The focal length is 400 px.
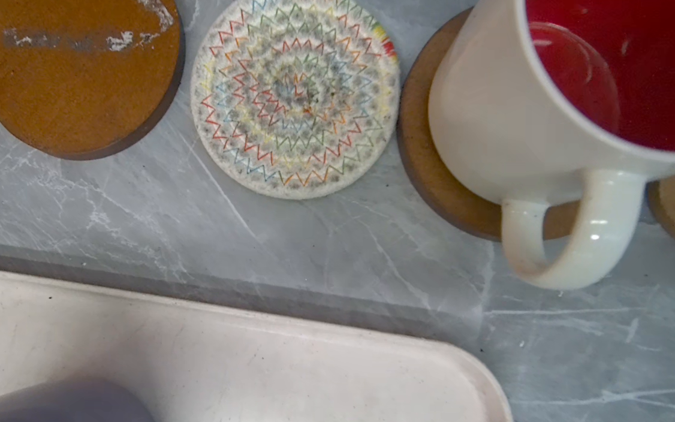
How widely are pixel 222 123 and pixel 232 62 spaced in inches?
1.20

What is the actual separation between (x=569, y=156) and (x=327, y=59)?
0.389 ft

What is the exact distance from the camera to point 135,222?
19.4 cm

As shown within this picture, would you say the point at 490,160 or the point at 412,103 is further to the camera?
the point at 412,103

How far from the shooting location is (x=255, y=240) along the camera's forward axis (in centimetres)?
19.9

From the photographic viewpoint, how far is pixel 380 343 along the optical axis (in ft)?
0.63

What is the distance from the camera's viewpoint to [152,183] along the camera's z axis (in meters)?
0.20

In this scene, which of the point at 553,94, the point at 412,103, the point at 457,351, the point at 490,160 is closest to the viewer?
the point at 553,94

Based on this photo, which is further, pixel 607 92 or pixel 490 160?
pixel 607 92

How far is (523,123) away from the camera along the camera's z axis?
0.447ft

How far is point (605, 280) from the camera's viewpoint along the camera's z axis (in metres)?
0.21

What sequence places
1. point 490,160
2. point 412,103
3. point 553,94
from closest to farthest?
point 553,94, point 490,160, point 412,103

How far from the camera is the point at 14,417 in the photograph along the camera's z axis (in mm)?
110

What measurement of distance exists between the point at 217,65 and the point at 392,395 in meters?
0.17

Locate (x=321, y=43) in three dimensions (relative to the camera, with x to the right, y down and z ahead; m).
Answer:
(-0.010, -0.078, 0.211)

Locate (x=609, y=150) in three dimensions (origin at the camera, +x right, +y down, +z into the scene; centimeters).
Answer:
(7.0, -1.4, 12.4)

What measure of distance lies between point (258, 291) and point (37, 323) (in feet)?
0.38

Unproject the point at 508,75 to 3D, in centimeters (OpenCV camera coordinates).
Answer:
(4.8, -3.6, 13.1)

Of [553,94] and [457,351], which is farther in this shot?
[457,351]

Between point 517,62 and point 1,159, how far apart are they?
0.782 ft

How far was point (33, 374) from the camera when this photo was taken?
175 millimetres

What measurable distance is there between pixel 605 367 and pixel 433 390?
3.12 inches

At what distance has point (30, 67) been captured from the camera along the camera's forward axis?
0.620 ft
